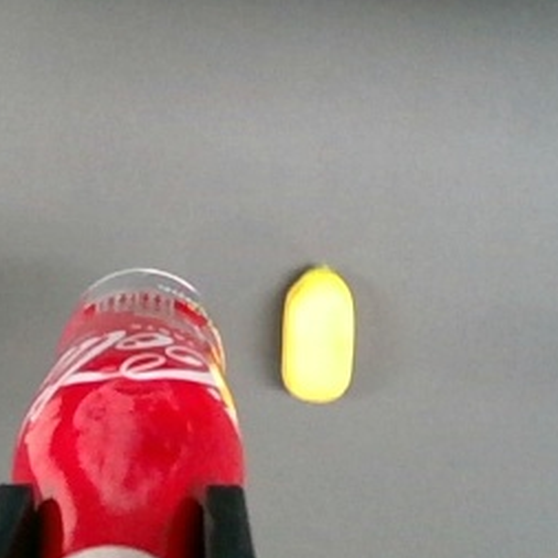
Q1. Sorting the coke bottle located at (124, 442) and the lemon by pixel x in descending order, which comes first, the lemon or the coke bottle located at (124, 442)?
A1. the lemon

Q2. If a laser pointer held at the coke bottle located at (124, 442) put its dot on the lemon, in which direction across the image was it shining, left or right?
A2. right

